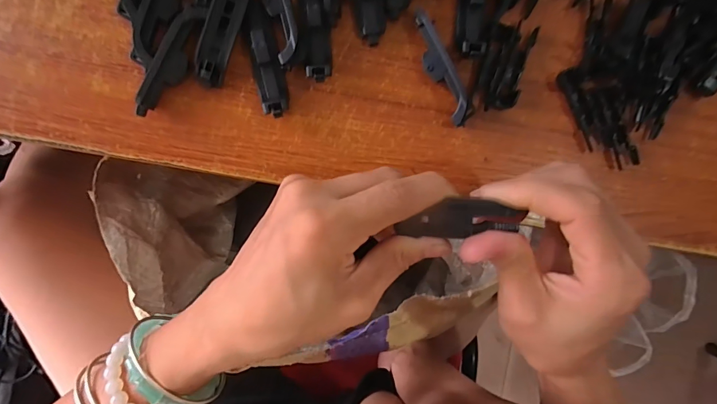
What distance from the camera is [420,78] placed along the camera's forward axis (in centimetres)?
25.1

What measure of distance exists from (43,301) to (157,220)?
0.146 m

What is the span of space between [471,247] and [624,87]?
180 millimetres

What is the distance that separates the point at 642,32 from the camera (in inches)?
9.83

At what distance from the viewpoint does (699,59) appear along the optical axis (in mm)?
252

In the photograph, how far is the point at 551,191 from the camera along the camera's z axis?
0.159m

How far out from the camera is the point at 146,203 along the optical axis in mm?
300

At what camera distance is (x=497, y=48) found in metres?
0.250

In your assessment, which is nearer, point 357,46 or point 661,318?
point 357,46

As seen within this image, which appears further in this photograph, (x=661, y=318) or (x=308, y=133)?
(x=661, y=318)

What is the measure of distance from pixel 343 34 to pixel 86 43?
15.9cm

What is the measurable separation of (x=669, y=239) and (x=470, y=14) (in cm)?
20.5

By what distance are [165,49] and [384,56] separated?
0.435ft

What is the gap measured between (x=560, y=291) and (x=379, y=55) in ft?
0.569

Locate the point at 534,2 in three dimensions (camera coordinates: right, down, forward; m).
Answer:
(0.115, -0.131, 0.251)

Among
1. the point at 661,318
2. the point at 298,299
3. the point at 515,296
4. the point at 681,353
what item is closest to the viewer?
the point at 298,299

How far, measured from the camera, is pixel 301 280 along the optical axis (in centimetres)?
15.2

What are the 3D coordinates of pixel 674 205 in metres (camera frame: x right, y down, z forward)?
(0.218, 0.002, 0.265)

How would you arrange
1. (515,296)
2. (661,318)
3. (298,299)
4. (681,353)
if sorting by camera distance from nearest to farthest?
(298,299) → (515,296) → (661,318) → (681,353)

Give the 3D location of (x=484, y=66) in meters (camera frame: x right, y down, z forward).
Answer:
(0.082, -0.089, 0.252)

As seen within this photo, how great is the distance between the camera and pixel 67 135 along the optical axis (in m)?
0.239

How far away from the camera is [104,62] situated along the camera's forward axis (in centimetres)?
23.9

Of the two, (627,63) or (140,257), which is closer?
(627,63)
